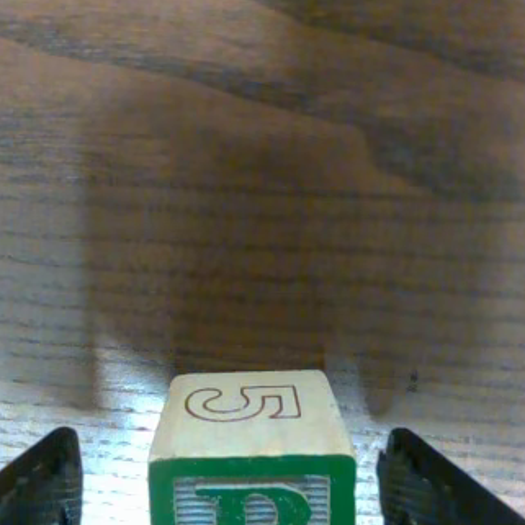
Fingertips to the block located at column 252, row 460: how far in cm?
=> 2.1 cm.
